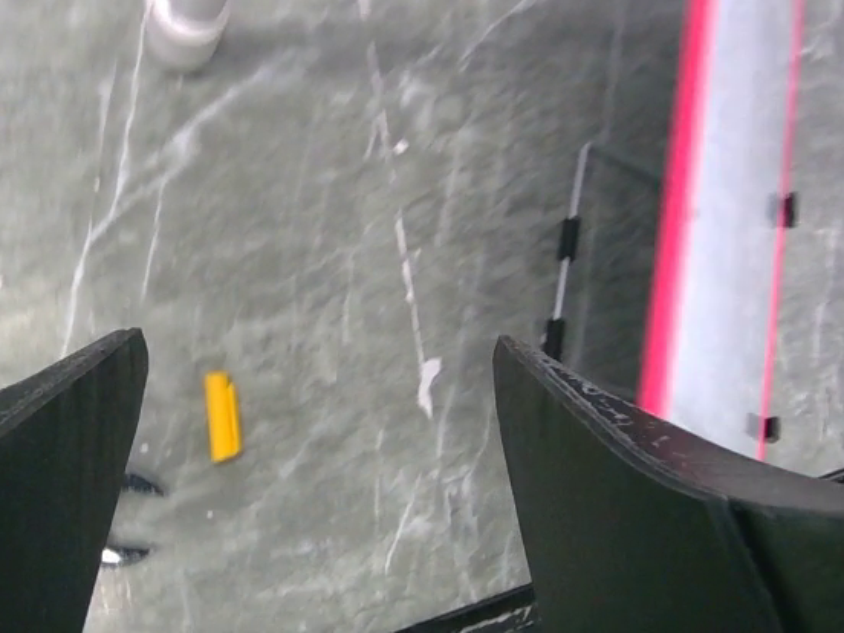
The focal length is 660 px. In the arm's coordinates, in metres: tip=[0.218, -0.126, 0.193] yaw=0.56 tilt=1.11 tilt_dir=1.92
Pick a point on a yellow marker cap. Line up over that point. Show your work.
Yellow marker cap: at (220, 389)
Where the gripper would land: (187, 369)
Offset right in the image ≈ 0.015 m
Offset up in the image ≈ -0.010 m
Image right, in the arm's axes = (cos(yaw), sin(yaw)) = (cos(0.56), sin(0.56)) = (0.847, 0.531)
Image up, in the arm's axes = (-sin(yaw), cos(yaw)) = (-0.531, 0.847)
Move = offset right × image right + offset up × image up = 0.015 × (0.847, 0.531) + (-0.010) × (-0.531, 0.847) = (0.018, -0.001) m
Goal = tip + move = (0.218, -0.126) + (0.018, -0.001) = (0.236, -0.127) m
Distance to move = √(0.018² + (-0.001)²) = 0.018 m
Lined up before moving (within 0.02 m)? 0.018 < 0.02, so yes
